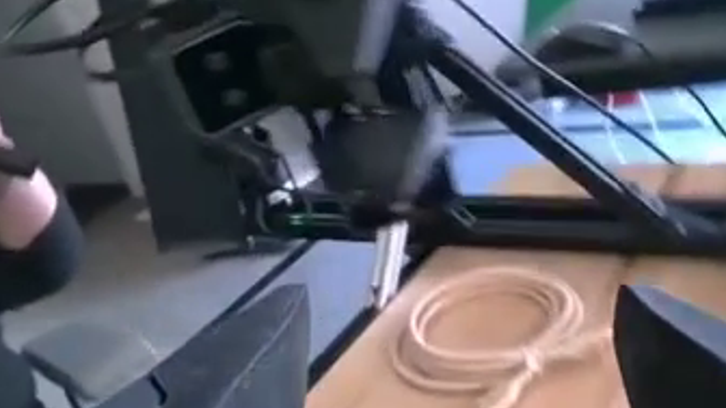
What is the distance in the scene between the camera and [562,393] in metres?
0.466

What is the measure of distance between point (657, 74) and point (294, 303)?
34.67 inches

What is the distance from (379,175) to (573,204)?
44.4cm

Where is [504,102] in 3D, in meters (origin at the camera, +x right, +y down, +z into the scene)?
(0.122, -0.087, 0.588)

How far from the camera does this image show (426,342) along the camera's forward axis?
0.562m

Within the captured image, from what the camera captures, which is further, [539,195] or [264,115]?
[539,195]

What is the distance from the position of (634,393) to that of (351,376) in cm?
47.2

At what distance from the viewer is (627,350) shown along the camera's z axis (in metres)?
0.098

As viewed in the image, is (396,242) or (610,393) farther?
(396,242)

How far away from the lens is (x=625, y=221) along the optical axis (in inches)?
23.19

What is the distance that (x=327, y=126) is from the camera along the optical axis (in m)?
0.307

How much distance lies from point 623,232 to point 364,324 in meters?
0.242

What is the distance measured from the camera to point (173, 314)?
2643mm

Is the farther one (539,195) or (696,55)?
(696,55)

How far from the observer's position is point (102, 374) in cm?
81.7

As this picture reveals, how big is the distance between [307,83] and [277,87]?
0.045 ft

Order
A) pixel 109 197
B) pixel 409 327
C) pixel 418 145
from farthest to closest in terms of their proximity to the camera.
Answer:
pixel 109 197 → pixel 409 327 → pixel 418 145

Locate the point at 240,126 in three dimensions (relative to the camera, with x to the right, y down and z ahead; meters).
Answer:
(-0.054, -0.035, 0.318)

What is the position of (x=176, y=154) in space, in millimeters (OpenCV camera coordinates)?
(-792, -214, 3034)

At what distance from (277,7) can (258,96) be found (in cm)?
6.0

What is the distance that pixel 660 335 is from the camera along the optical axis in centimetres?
8.7

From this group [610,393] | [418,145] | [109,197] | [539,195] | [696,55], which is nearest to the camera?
[418,145]

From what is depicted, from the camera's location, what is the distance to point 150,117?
2.997 meters
